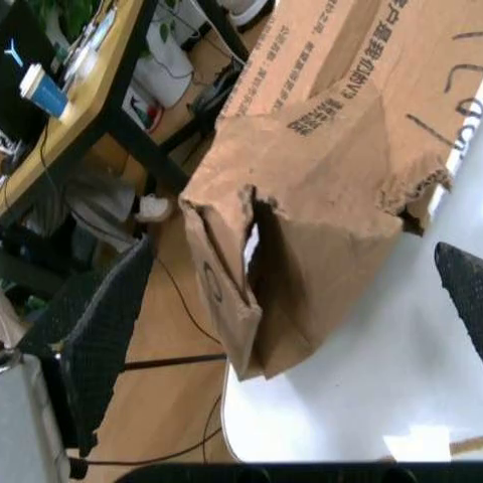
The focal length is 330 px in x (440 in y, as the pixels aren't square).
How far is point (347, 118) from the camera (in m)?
0.138
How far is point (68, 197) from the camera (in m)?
1.501
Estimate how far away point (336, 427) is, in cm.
14.5
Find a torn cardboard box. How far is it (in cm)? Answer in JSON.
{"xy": [342, 172], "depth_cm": 11.9}
